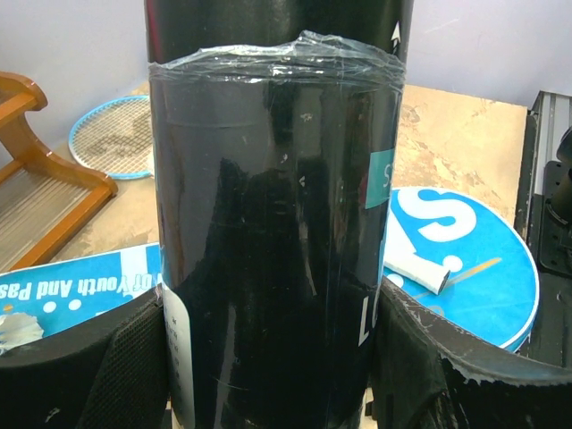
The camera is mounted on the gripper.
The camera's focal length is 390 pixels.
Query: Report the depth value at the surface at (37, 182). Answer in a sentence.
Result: It's 23.1 inches away.
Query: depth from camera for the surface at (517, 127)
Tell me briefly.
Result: 23.8 inches, roughly.
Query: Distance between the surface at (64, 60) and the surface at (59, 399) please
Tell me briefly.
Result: Looks like 28.3 inches.
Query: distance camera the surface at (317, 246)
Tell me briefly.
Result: Around 3.3 inches.
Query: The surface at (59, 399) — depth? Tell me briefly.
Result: About 2.8 inches.
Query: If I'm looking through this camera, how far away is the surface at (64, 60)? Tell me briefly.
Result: About 25.4 inches.
